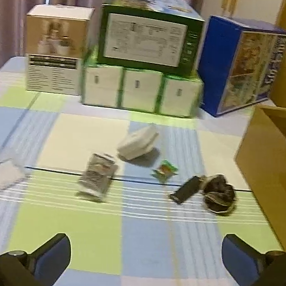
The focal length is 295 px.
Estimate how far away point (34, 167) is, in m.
0.452
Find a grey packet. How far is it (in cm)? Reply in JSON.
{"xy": [98, 177], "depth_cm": 43.5}
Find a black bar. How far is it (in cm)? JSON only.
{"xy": [186, 190], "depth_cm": 46.9}
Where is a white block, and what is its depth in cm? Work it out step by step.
Location: (138, 143)
Opposite edges: (117, 156), (158, 132)
Span in the image = √((158 - 117)² + (156 - 132)²) = 48 px
True span ≈ 7.9 cm
Depth = focal length · true span / span in the image = 295 · 7.9 / 48 = 48.6 cm
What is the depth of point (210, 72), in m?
0.643
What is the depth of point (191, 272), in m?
0.360
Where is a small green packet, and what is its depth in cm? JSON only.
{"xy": [165, 170], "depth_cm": 48.6}
